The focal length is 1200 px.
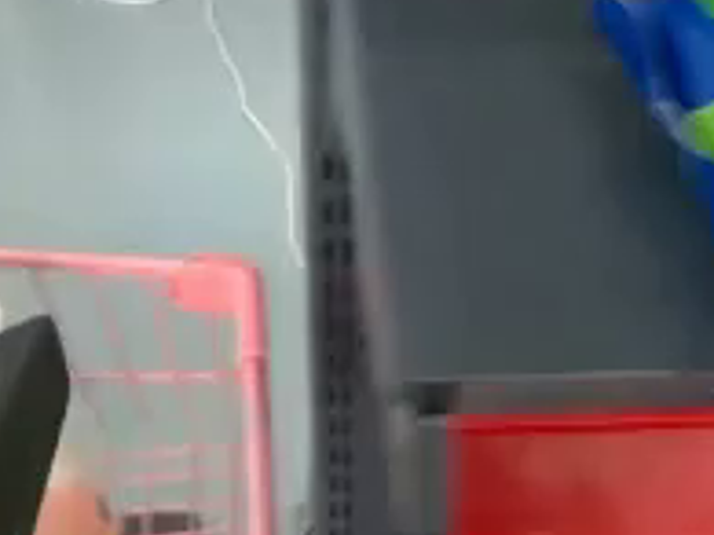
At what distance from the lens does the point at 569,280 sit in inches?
11.31

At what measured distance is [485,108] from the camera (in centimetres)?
35.1

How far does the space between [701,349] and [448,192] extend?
8.4 centimetres

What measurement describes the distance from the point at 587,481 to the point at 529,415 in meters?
0.019

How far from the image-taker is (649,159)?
0.329m

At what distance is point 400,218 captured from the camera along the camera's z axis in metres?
0.309

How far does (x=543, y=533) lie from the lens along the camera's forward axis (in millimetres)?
256

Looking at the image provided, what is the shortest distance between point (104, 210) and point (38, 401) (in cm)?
183.8

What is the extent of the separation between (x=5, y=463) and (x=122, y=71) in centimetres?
215.2

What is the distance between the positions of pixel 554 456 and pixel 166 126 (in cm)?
188.8

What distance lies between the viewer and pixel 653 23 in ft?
1.086

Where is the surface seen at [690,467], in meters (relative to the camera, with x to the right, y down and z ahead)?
(0.072, 0.043, 0.254)

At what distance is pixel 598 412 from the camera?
258 mm

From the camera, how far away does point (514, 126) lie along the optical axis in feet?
1.127

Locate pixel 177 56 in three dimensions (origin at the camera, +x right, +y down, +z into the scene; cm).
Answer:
(-31.7, -36.9, 223.8)

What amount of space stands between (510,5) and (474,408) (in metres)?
0.186

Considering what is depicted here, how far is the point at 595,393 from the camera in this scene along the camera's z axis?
25.7 centimetres

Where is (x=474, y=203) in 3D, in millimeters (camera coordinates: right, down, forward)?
(30, -16, 314)
